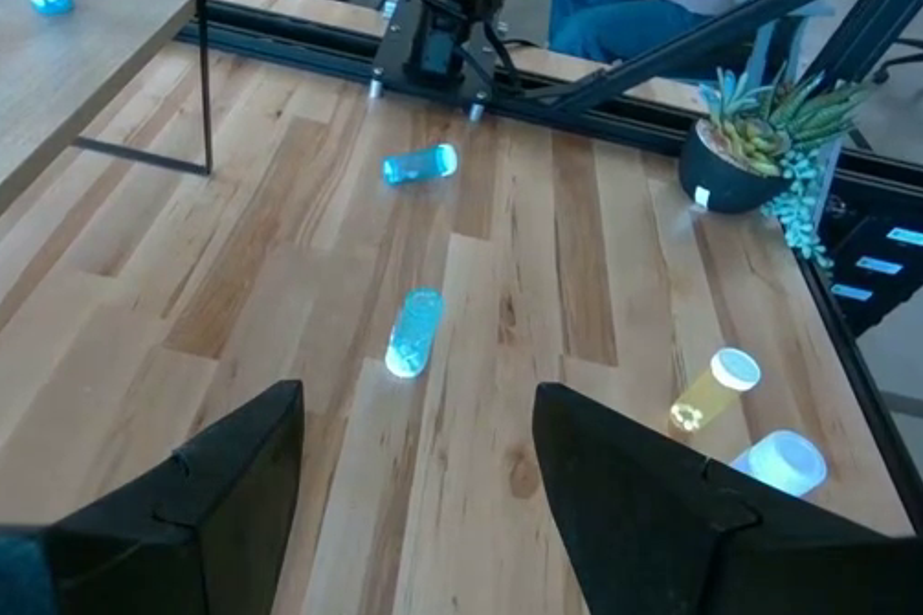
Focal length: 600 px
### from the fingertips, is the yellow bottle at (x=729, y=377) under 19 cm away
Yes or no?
no

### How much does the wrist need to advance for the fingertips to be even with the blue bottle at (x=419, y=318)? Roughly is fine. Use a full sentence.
The blue bottle at (x=419, y=318) lies ahead of the gripper tips, along the gripper axis, by 23 cm.

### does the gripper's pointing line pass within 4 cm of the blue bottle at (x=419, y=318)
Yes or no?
no

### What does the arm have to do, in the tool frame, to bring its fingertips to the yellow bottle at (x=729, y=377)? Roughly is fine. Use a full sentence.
It's 20 cm to the right, 10 cm down and 22 cm forward in the gripper's frame.

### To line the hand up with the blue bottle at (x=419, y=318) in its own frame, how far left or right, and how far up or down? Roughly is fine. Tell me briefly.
Shift 1 cm to the right and 7 cm down.

